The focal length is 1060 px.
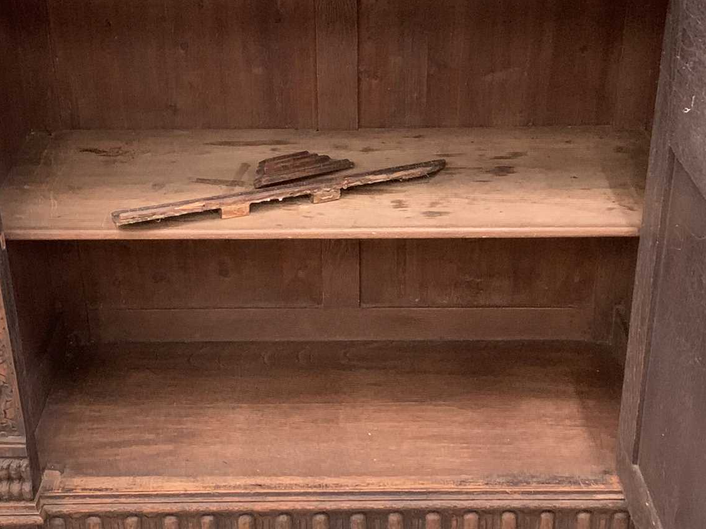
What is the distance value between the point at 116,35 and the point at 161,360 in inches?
21.4

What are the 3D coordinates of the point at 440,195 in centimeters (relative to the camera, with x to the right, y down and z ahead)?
(12, -10, 146)

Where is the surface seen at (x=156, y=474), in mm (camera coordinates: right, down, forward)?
(-286, 306, 1538)

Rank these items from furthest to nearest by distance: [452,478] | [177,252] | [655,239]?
[177,252], [452,478], [655,239]

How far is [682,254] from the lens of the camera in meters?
1.19

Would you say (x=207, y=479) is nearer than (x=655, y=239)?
No

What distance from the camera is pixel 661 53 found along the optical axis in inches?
55.6

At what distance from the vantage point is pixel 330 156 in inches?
62.4

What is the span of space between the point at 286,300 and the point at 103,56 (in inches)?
20.1

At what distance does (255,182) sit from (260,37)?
0.29m

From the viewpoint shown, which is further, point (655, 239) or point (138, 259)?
point (138, 259)

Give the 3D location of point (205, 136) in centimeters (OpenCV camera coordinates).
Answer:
(-23, -20, 168)

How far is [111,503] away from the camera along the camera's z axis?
1502 mm

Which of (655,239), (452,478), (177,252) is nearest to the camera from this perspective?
(655,239)

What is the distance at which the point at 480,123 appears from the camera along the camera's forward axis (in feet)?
5.58

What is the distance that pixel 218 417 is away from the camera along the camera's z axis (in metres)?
1.67

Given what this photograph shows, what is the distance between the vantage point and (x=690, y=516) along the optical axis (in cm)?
116

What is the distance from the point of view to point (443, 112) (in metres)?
1.69

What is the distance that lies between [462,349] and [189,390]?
0.48 metres

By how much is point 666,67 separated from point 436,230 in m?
0.35

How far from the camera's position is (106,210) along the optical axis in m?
1.42

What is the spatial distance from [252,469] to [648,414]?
1.89 ft
